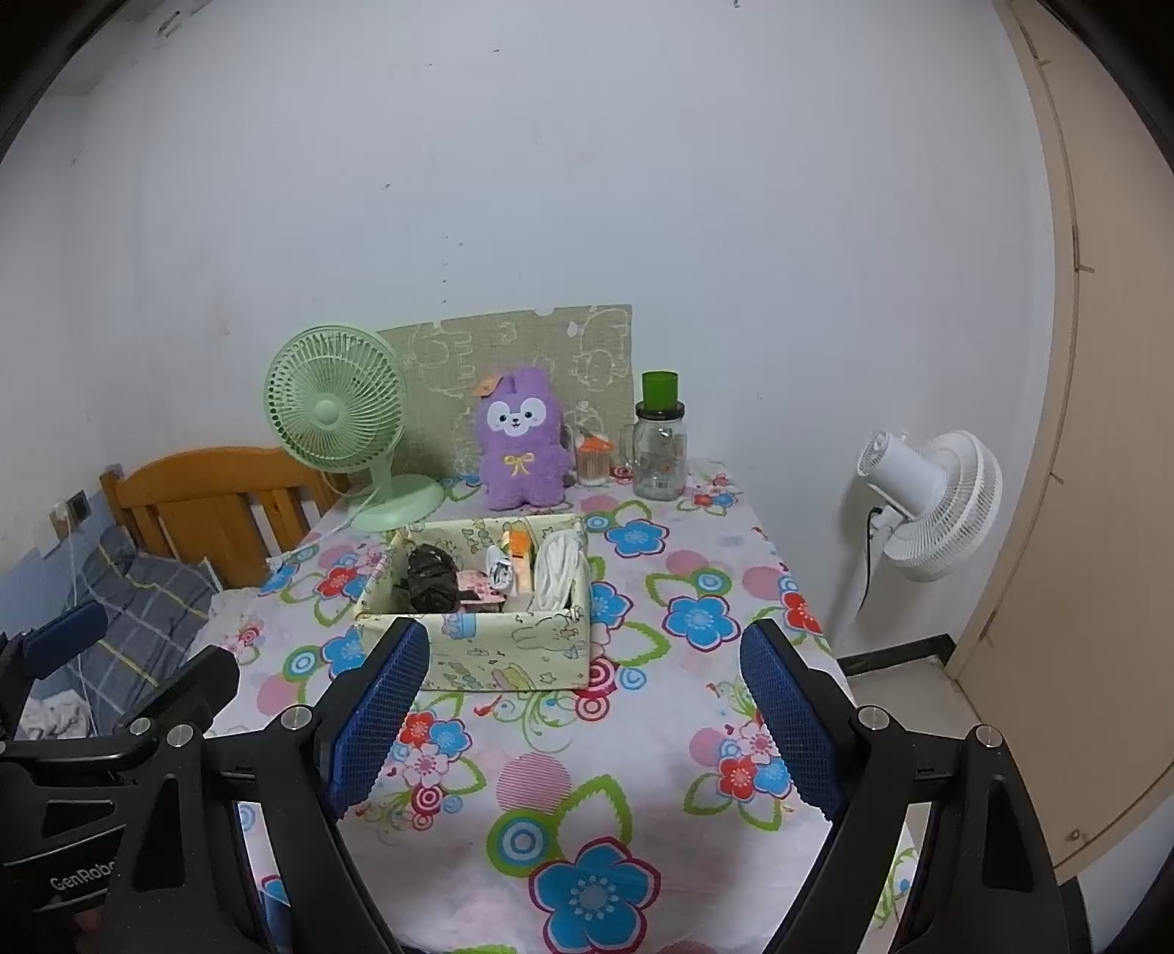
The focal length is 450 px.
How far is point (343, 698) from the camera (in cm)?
7.8
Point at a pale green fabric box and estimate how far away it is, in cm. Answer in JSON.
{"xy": [478, 650], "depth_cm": 34.6}
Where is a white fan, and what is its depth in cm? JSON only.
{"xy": [943, 488], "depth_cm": 59.1}
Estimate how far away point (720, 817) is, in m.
0.258
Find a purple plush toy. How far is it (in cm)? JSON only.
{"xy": [519, 419], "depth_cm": 67.2}
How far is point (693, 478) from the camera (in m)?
0.741
